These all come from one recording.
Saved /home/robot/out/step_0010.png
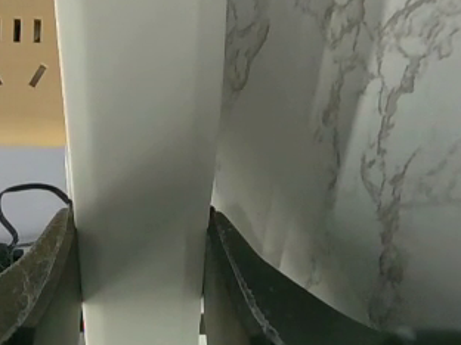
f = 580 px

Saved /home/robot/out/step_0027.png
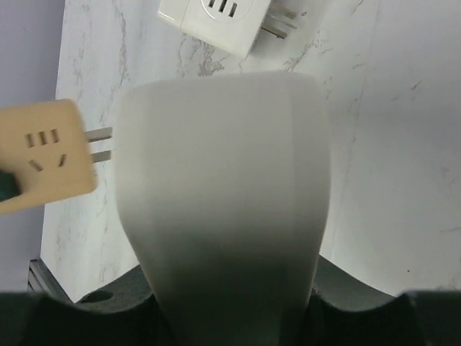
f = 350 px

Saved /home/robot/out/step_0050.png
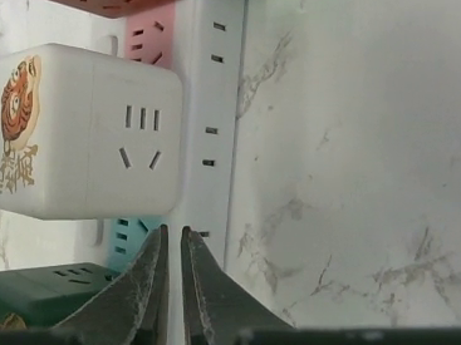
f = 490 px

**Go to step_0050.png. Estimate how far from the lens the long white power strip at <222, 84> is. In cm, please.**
20.0

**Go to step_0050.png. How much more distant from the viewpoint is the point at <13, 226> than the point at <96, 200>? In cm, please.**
19.8

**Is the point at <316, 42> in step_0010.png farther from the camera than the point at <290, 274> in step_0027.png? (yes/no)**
yes

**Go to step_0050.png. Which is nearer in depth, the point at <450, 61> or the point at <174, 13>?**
point at <450, 61>

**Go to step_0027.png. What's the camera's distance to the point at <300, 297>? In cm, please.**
7.0

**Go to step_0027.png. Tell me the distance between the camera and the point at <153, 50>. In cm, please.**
37.3

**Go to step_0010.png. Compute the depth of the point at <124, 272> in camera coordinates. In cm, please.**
13.3

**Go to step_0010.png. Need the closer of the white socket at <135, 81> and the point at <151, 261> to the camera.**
white socket at <135, 81>

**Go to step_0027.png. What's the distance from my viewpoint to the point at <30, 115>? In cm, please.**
19.7

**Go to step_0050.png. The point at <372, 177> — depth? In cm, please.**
16.9

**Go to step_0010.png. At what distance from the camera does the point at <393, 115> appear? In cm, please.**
10.1

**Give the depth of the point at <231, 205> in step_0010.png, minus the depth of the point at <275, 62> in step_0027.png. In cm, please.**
-5.7

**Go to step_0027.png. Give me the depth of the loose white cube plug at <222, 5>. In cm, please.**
20.0

